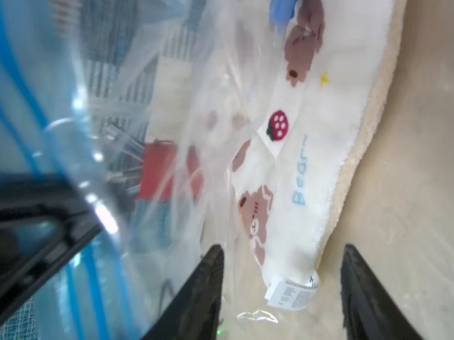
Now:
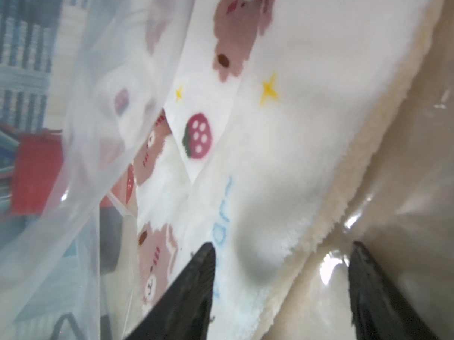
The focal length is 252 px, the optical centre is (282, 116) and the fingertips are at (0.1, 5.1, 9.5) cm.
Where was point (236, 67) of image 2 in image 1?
[302, 76]
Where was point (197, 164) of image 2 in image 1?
[279, 143]
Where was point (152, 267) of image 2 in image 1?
[254, 215]
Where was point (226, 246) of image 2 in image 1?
[307, 171]
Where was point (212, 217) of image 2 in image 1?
[295, 162]
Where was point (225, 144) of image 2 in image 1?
[299, 121]
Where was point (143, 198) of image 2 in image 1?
[238, 179]
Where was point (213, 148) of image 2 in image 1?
[290, 129]
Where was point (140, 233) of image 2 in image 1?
[240, 200]
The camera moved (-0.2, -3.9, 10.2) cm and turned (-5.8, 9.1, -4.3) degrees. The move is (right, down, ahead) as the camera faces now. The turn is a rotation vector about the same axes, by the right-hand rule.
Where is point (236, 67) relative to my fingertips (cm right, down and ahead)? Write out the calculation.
In image 1: (302, 76)
Lens distortion: small, but non-square pixels can throw off triangulation
Estimated depth ≈ 12.9 cm
Right of the camera ≈ -2.4 cm
Down from the camera ≈ -2.3 cm
From the fingertips = (right, down, depth) - fingertips = (-2.4, -2.3, 12.9) - (0.1, 5.1, 9.5) = (-2.5, -7.4, 3.4) cm
Between the fingers? no
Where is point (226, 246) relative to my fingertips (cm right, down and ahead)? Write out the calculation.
In image 1: (307, 171)
Lens distortion: small
With the camera's turn undone = (307, 171) rotated by (5.8, -9.1, 4.3) degrees = (264, 145)
Parallax in y = 145 - 246 = -101 px
Pixels from centre = 145 - 116 = 29 px
Depth = (focal length * move down - pixels from centre * move ahead) / parallax = (252 * (-3.9) - 29 * 10.2) / (-101) = (-982.8 - 295.8) / (-101) = -1278.6 / (-101) = 12.7 cm
Right of the camera ≈ -2.8 cm
Down from the camera ≈ 6.1 cm
From the fingertips = (right, down, depth) - fingertips = (-2.8, 6.1, 12.7) - (0.1, 5.1, 9.5) = (-2.9, 1.0, 3.2) cm
Between the fingers? no
